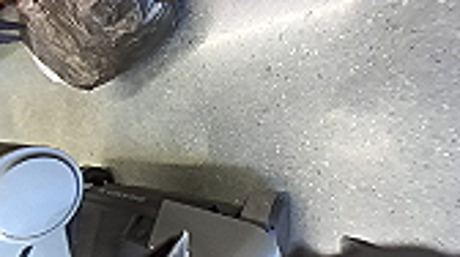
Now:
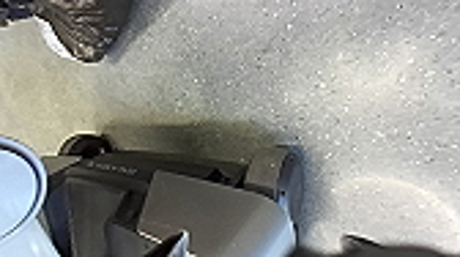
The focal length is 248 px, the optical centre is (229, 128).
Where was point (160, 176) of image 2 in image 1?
[167, 205]
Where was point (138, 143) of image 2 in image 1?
[141, 179]
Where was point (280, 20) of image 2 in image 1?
[277, 90]
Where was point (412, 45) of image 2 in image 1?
[373, 119]
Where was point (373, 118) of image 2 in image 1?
[346, 173]
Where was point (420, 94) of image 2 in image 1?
[380, 157]
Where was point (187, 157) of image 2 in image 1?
[186, 195]
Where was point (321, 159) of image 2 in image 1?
[306, 205]
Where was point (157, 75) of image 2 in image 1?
[171, 120]
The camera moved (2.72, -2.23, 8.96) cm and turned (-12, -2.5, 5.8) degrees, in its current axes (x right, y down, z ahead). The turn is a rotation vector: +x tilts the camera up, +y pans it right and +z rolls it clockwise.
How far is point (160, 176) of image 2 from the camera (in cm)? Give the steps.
Match in image 1: (167, 205)
Lens distortion: small
Corrected for the turn = (167, 205) rotated by (12, 2.5, -5.8) degrees = (186, 155)
Parallax in x = 186 - 160 = 26 px
Pixels from centre = 186 - 229 = -43 px
Depth = (focal length × move right - pixels from centre × move ahead) / parallax = (248 × 2.72 - (-43) × 8.96) / 26 = (674.56 - (-385.28)) / 26 = 1059.84 / 26 = 40.8 cm
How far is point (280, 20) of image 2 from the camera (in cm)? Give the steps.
Match in image 1: (277, 90)
Lens distortion: small
Corrected for the turn = (277, 90) rotated by (12, 2.5, -5.8) degrees = (284, 28)
Parallax in y = 28 - 20 = 8 px, too small to triangulate
Depth ≈ 38.5 cm
